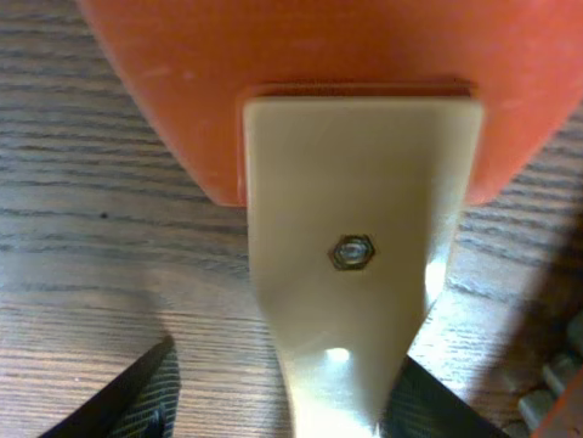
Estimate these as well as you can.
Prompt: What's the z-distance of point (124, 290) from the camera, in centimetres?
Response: 8.7 centimetres from the camera.

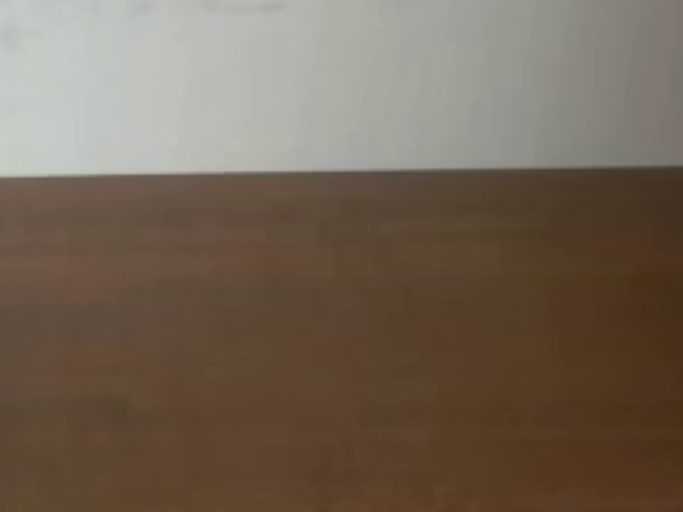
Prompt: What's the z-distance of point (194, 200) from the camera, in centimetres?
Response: 58.3 centimetres from the camera.

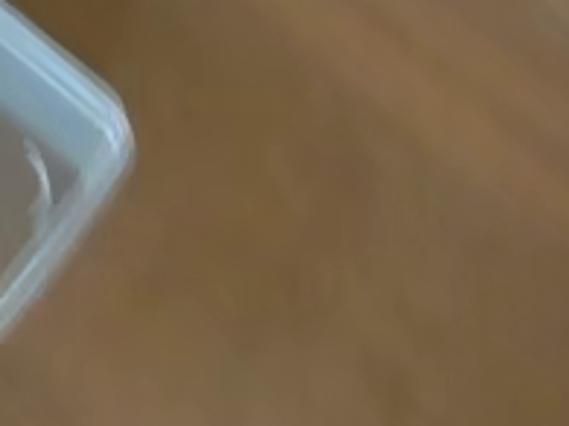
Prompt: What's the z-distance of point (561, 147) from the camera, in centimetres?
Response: 53.8 centimetres from the camera.

